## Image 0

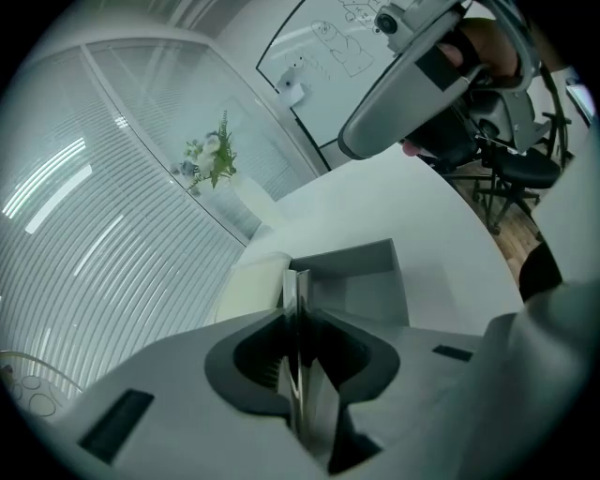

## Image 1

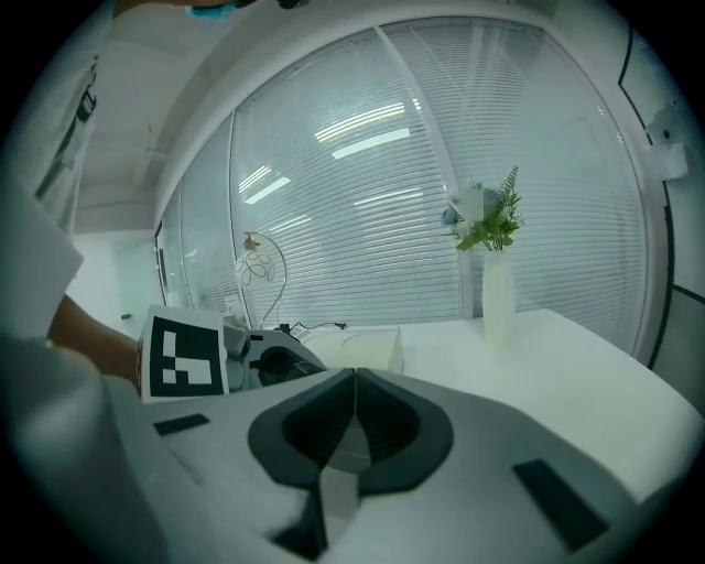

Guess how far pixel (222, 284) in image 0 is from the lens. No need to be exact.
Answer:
Roughly 0.45 m
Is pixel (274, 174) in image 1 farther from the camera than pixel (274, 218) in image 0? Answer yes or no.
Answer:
Yes
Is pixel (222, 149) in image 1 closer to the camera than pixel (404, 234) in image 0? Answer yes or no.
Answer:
No
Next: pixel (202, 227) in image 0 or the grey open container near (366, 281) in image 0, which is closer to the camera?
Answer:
The grey open container near (366, 281) in image 0
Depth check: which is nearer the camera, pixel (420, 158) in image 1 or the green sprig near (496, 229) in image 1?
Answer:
The green sprig near (496, 229) in image 1
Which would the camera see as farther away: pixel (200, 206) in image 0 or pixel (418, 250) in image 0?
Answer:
Pixel (200, 206) in image 0
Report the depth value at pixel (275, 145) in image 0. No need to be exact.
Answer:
Roughly 0.95 m
